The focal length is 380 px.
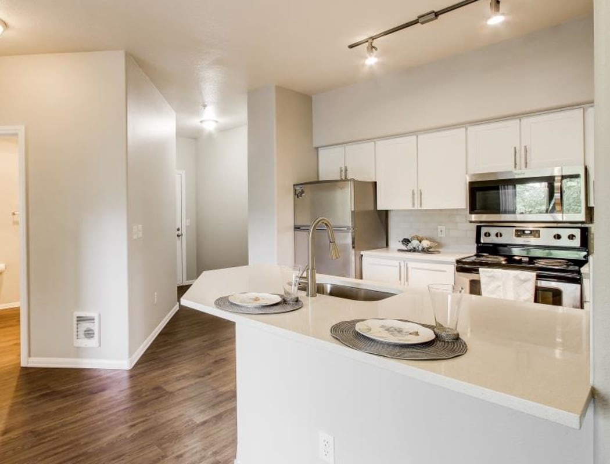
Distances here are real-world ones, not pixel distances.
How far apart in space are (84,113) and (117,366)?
2.16 metres

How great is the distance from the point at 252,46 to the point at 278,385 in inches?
105

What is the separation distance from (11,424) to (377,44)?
376 cm

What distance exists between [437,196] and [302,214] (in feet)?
4.61

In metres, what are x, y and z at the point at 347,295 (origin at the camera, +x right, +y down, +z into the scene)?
(0.23, 0.35, 2.05)

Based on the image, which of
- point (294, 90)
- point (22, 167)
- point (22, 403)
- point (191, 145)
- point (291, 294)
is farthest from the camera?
point (191, 145)

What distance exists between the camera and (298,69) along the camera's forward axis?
3.63 metres

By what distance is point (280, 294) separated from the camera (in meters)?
1.76

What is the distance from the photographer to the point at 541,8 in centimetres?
259

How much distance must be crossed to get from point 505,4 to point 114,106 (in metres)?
3.07

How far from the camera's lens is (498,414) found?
107 centimetres

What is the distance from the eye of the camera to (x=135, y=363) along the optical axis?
3.28 metres

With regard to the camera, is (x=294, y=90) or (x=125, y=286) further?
(x=294, y=90)

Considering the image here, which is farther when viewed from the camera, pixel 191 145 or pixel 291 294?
pixel 191 145

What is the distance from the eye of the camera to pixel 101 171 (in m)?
3.19

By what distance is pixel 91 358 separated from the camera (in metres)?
3.21

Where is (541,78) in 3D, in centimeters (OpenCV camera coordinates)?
(183, -120, 292)

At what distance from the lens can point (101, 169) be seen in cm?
319

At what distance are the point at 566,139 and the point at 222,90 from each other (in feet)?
10.8

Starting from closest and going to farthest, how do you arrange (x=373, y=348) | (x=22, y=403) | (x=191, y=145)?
(x=373, y=348) < (x=22, y=403) < (x=191, y=145)

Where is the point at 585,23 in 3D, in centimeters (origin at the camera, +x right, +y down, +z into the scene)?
(203, -151, 272)

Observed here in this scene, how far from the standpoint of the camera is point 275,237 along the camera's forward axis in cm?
404
